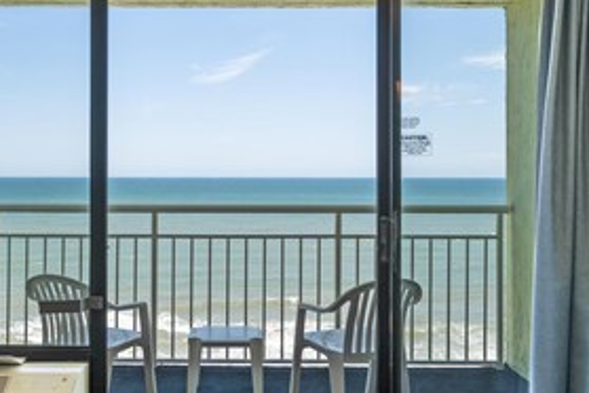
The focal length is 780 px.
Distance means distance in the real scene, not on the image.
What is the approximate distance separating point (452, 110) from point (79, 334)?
1.86 meters

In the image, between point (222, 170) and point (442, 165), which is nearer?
point (442, 165)

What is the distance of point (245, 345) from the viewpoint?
4385 millimetres

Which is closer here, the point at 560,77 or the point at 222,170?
the point at 560,77

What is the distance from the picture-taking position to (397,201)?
334cm

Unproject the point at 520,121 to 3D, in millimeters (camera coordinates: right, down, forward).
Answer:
(935, -318, 3370)

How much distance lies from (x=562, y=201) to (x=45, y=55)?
88.0 inches

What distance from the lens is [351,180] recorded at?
502cm

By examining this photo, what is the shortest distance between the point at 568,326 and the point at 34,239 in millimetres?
2355

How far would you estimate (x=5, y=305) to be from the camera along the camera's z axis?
3535 millimetres

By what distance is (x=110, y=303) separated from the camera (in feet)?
12.2

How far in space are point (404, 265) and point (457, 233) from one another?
0.93 feet

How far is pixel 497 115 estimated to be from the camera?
3.37m

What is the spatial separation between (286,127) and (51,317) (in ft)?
7.72

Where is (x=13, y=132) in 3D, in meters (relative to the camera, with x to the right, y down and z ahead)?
(-1.24, -0.28, 3.35)

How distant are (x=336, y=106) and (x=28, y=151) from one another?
7.74 ft

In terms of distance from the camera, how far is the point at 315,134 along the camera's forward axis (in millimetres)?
5261

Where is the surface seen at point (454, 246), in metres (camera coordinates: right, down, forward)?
(0.67, 0.21, 3.43)

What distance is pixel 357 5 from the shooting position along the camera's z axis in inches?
190

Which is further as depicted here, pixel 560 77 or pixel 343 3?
pixel 343 3

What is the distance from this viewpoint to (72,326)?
11.1ft
